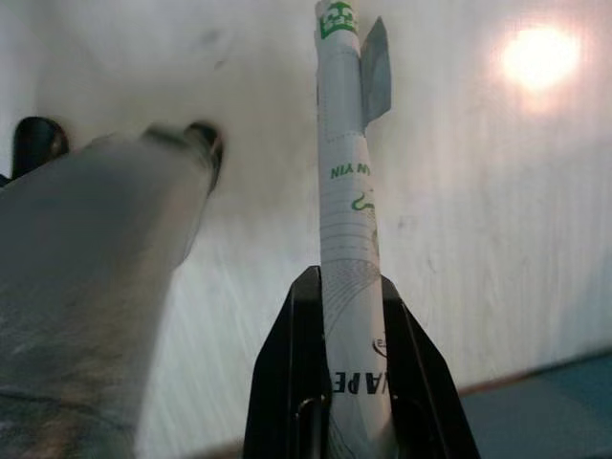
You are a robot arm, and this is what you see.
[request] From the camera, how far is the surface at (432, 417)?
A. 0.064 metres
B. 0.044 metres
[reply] A.
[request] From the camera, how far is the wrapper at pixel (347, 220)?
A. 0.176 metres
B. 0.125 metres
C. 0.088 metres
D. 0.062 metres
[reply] C.
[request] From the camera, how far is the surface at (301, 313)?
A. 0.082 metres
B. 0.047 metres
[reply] A.
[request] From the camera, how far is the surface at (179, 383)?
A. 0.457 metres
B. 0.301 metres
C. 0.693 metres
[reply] C.
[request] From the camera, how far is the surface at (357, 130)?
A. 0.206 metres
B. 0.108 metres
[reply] B.
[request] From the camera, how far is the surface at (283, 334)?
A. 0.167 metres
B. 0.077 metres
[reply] B.
